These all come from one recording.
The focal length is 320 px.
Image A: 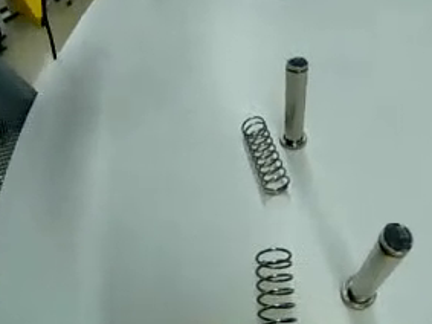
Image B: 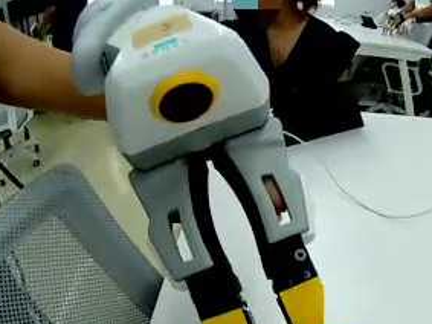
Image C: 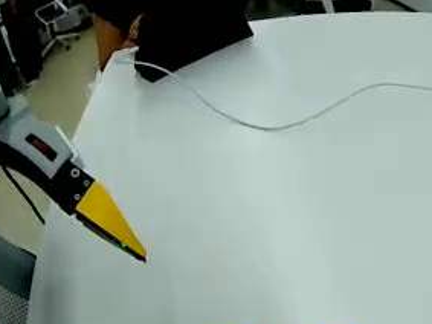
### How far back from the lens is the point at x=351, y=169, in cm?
29.6 cm

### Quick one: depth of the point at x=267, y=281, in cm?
23.0 cm

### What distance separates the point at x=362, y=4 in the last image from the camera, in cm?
226.8 cm

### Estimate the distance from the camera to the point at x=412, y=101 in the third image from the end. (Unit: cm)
21.2 cm

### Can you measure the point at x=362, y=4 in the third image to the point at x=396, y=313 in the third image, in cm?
275.3 cm

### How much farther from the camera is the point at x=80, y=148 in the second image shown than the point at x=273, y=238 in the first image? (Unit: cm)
241.3 cm

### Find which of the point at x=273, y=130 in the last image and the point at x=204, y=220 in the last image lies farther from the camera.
The point at x=273, y=130 in the last image

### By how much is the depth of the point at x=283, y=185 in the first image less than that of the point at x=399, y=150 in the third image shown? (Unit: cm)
12.8 cm

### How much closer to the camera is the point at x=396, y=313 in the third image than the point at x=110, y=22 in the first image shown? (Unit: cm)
20.1 cm

